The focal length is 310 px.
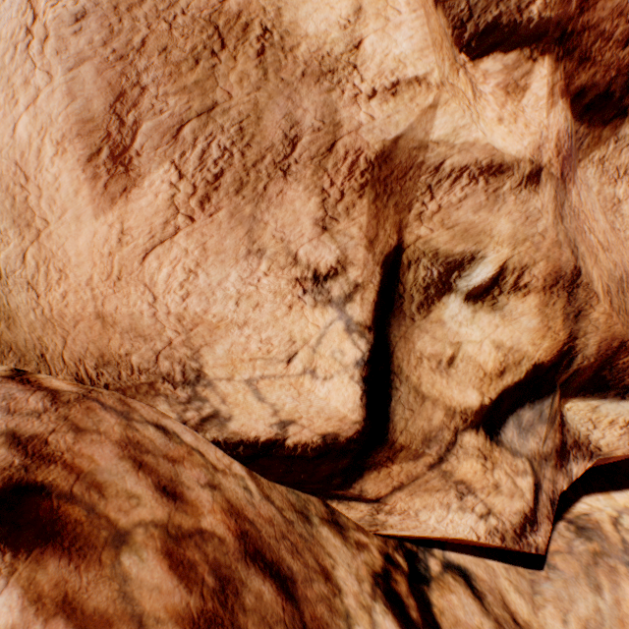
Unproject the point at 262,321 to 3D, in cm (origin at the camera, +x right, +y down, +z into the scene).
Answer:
(-39, 6, 235)

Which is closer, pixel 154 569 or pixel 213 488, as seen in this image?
pixel 154 569

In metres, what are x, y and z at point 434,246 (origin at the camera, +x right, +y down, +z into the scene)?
(1.12, -0.64, 2.93)

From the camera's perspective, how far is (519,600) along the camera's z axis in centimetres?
383

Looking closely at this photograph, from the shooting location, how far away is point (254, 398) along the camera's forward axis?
100 inches

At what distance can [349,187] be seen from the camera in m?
2.46

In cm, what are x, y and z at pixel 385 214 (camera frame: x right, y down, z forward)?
(61, -85, 268)

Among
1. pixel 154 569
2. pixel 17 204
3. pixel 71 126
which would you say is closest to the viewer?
pixel 154 569

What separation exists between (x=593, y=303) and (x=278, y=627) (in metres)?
3.80

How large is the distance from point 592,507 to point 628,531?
0.43 meters

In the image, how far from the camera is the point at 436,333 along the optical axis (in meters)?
3.02

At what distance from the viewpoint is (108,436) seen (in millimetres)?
2250

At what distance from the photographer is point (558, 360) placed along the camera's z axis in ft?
11.0

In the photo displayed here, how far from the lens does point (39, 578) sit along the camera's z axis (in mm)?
1396

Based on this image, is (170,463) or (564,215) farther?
(564,215)

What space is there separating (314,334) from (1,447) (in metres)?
2.07

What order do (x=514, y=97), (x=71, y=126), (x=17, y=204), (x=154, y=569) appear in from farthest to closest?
(x=514, y=97), (x=17, y=204), (x=71, y=126), (x=154, y=569)

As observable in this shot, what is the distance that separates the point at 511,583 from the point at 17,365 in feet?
19.7

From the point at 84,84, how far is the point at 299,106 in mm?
1346

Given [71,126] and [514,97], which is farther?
[514,97]

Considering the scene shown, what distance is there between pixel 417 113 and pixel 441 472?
3207 millimetres

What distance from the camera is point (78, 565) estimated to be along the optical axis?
1.53 metres

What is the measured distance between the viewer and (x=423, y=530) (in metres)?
3.24
